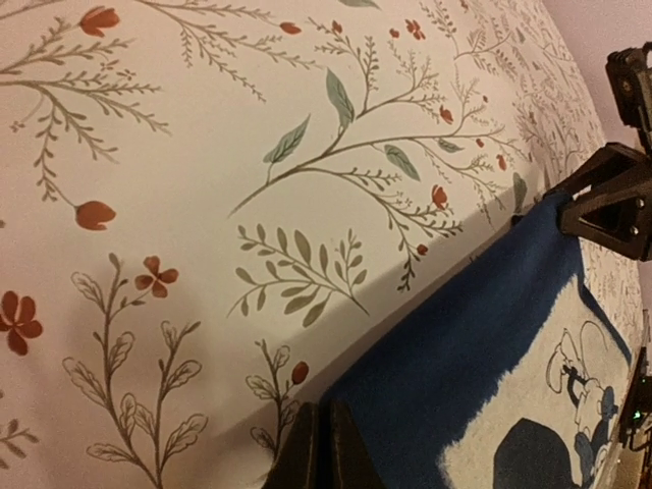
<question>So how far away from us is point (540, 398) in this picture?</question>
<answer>13.4 cm.</answer>
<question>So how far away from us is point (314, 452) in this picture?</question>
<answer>6.9 cm.</answer>
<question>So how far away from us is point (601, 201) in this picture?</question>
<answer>17.5 cm.</answer>
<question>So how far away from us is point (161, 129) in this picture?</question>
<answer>10.0 cm.</answer>
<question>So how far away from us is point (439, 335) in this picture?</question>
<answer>11.9 cm.</answer>
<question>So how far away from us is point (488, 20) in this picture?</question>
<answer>25.2 cm.</answer>
